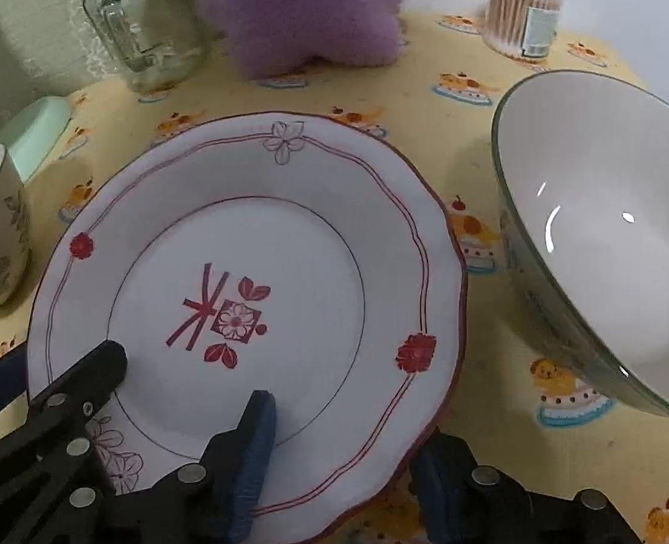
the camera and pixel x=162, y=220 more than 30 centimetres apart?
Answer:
no
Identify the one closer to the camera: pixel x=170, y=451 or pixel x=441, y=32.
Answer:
pixel x=170, y=451
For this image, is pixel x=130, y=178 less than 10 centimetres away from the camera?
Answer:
no
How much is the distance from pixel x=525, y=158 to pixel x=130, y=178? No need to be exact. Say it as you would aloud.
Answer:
seventeen centimetres
